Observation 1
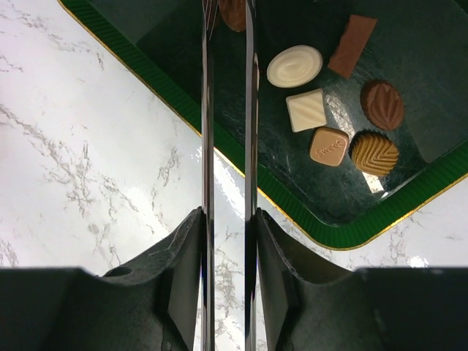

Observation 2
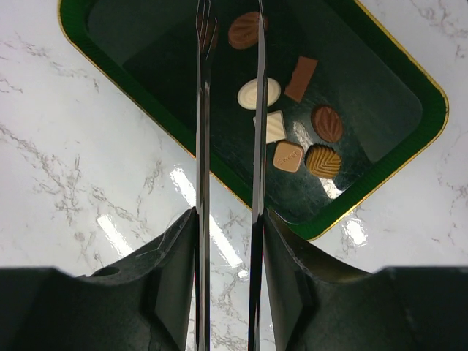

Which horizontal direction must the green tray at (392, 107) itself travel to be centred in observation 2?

left

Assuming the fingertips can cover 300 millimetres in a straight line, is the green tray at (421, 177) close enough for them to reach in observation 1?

Yes

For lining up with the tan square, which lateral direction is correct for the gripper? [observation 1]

right

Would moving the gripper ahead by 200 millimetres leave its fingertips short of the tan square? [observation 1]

No

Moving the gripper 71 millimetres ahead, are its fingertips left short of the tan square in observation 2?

Yes

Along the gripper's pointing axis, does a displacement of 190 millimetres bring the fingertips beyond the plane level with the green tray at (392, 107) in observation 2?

Yes

